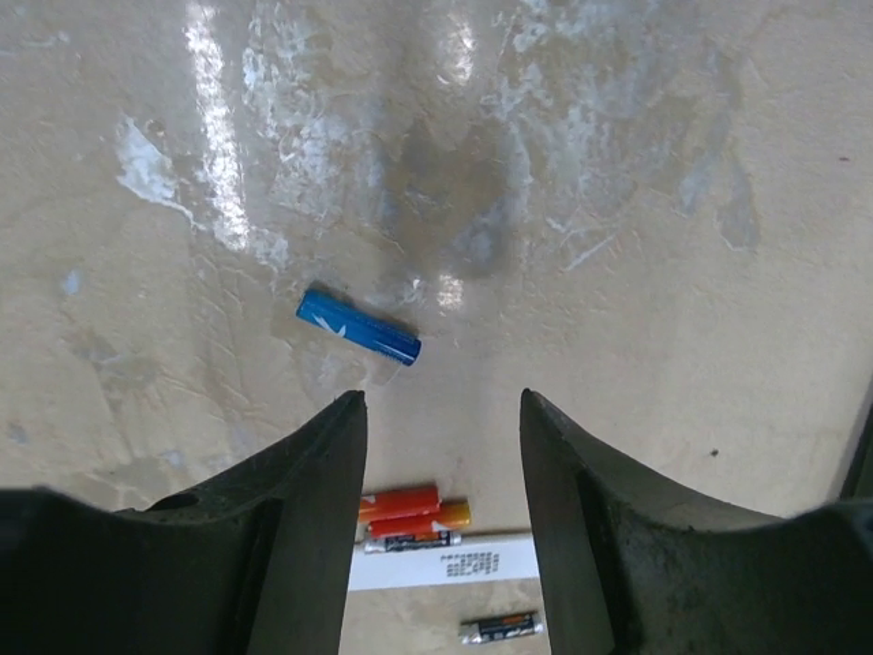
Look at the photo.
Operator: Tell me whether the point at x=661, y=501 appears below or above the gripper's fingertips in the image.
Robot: Below
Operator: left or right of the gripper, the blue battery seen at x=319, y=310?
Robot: Left
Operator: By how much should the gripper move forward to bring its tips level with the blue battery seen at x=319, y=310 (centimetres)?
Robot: Approximately 3.8 cm
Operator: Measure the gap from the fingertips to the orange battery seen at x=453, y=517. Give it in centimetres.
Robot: Approximately 9.8 cm
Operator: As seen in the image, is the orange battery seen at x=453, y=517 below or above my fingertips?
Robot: Below
